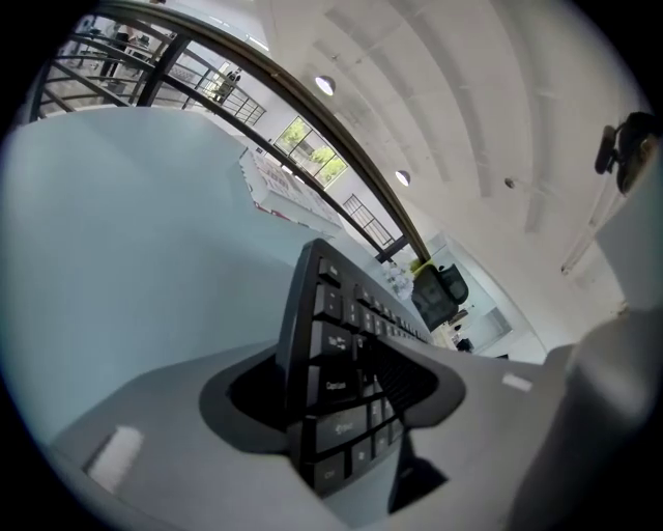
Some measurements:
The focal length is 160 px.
distance from the spot at pixel (x=218, y=150) to the spot at pixel (x=204, y=160) (cm) = 7.6
front-most of the spot at pixel (x=386, y=218), the spot at pixel (x=215, y=196) = spot at pixel (x=215, y=196)
camera range to the spot at pixel (x=323, y=226) (cm) = 34.5
